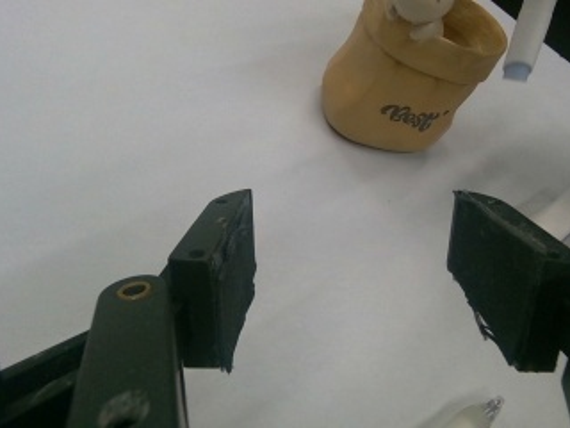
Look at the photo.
What is the depth value of the surface at (x=161, y=84)? Round it.
Answer:
about 9 in
What is the depth value of the surface at (x=371, y=32)? Round it.
Answer:
about 8 in
What is the depth value of the surface at (x=399, y=143)? Round it.
Answer:
about 9 in
What is the depth value of the surface at (x=38, y=318)? Round it.
Answer:
about 6 in
